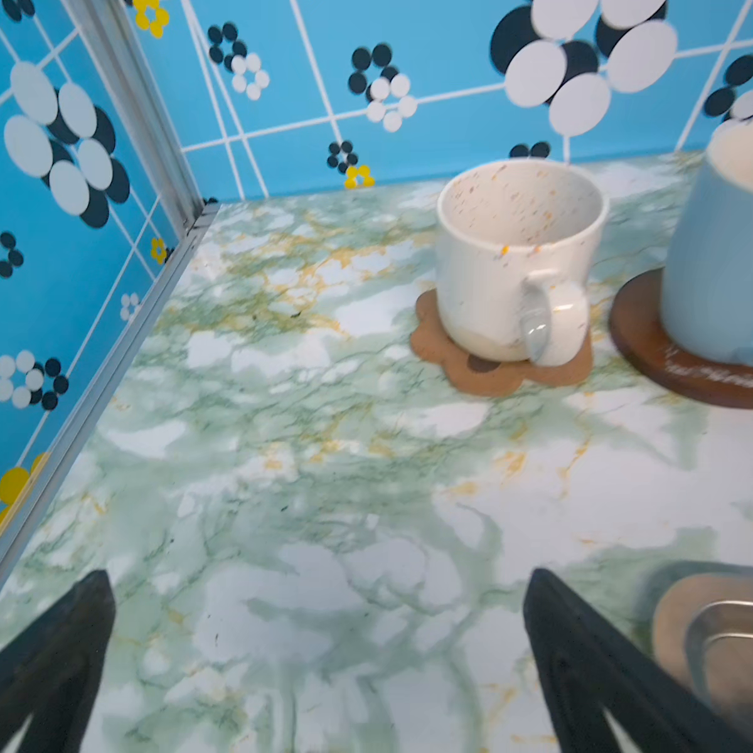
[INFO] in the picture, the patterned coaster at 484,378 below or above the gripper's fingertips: above
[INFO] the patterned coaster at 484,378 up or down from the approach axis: down
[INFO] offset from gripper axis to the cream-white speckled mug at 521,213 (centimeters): 14 to the right, 4 up
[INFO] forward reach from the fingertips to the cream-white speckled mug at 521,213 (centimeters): 23
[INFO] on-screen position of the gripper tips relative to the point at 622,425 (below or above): below
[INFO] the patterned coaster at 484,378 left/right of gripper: right
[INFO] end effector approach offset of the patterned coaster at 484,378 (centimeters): 18
